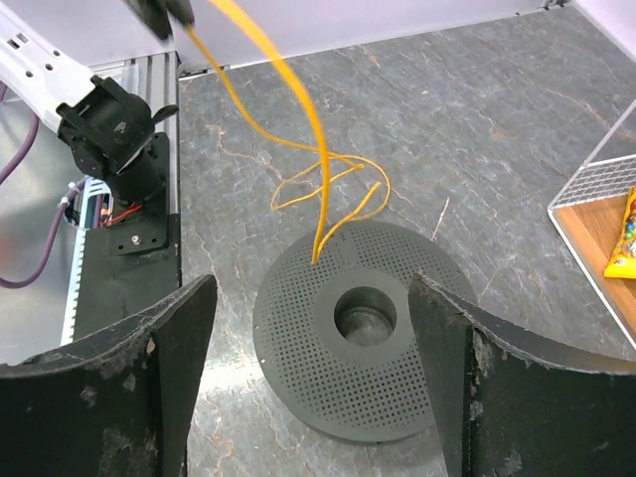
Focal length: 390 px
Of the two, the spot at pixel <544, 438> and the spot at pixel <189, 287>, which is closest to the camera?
the spot at pixel <544, 438>

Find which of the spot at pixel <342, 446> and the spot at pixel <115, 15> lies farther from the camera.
the spot at pixel <115, 15>

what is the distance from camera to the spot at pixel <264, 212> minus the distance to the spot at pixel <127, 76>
-0.166 m

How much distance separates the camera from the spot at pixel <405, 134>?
0.541 m

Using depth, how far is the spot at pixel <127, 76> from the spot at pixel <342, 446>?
0.653 m

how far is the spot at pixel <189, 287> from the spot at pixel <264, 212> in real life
0.361 m

